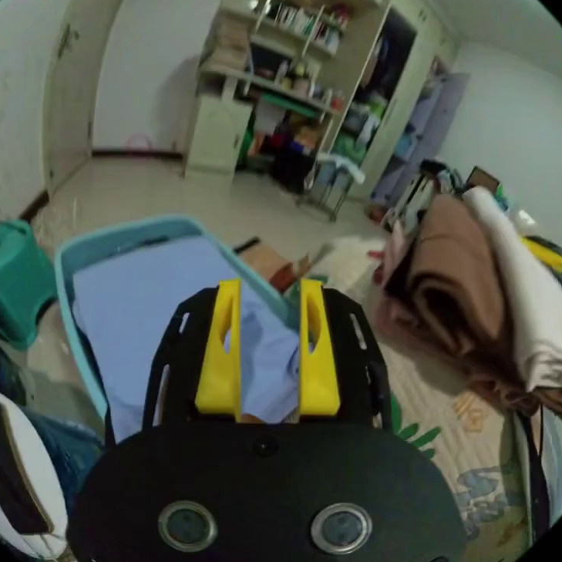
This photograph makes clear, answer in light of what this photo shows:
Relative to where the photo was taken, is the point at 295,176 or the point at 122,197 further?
the point at 295,176

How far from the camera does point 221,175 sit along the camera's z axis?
1.727 m

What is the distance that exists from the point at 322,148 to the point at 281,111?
0.547 metres

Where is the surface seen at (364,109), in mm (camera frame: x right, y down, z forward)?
(854, -1691, 1677)

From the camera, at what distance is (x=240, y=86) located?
51.04 inches

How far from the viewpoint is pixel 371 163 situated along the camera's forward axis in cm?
215.7

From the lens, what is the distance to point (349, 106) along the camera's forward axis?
1.600 metres

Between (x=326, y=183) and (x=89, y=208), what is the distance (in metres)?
2.199

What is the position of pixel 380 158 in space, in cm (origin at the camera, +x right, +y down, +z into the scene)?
(117.2, -140.9, 214.7)

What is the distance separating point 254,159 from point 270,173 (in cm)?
23.8

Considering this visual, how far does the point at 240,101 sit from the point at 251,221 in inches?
42.28

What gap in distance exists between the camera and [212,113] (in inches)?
51.44

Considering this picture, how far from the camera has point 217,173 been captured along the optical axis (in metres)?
1.693

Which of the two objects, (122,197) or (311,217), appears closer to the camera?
(122,197)

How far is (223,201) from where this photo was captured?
1.534 m

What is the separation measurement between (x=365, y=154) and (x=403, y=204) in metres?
0.697

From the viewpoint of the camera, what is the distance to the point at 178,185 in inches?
58.53

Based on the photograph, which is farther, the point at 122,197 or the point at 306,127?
the point at 306,127

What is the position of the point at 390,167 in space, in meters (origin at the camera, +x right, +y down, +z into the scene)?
(1.534, -1.550, 2.563)

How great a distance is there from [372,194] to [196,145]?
2.429 meters

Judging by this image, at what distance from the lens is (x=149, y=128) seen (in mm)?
1504
